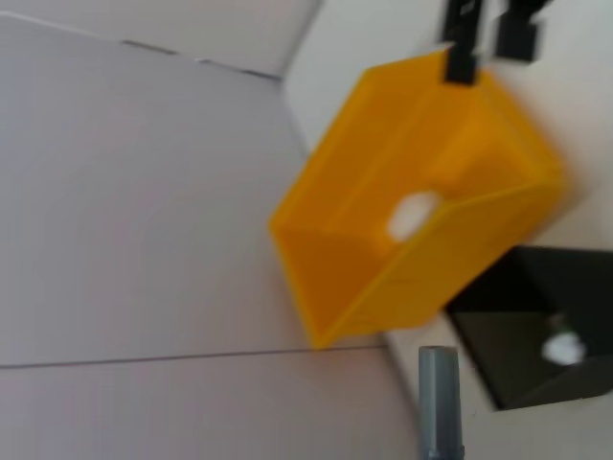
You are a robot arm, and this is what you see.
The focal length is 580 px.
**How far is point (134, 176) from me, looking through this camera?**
22.3 in

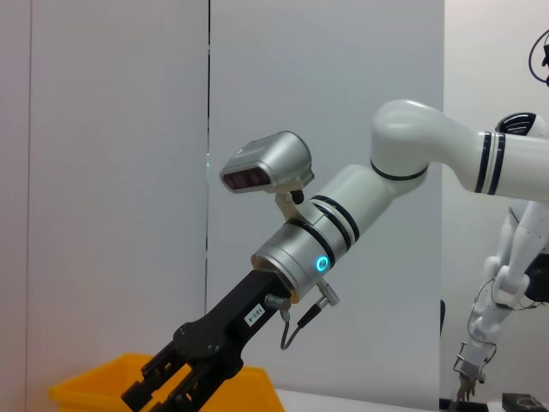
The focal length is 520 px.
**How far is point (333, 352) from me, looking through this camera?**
34.4 in

